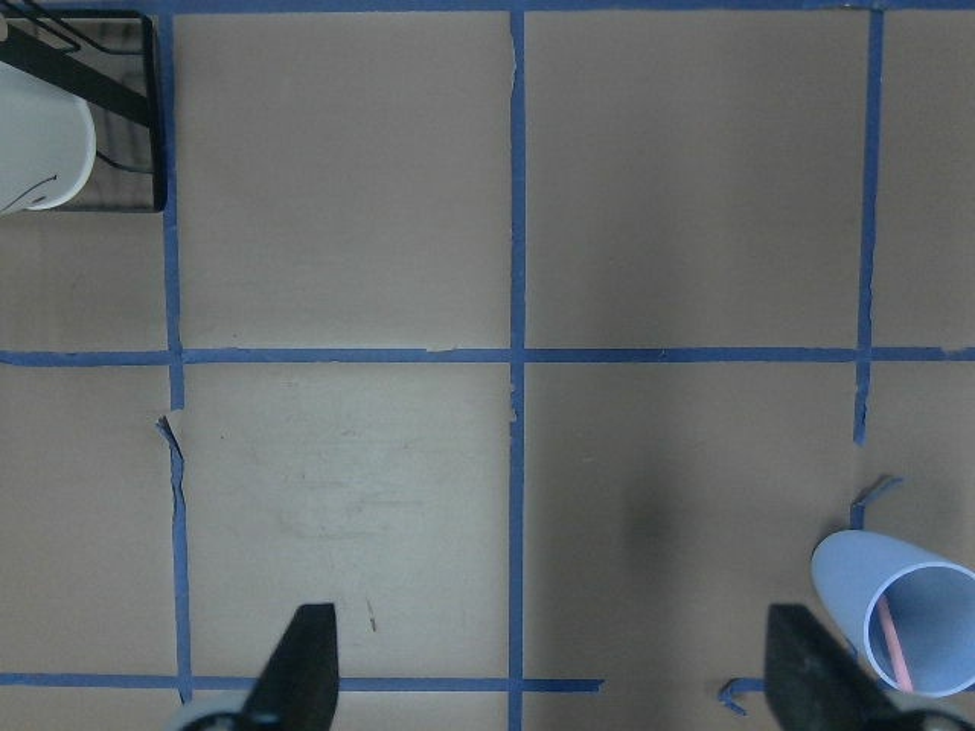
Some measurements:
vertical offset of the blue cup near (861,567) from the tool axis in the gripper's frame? Down by 99 mm.
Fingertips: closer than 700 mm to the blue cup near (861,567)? Yes.
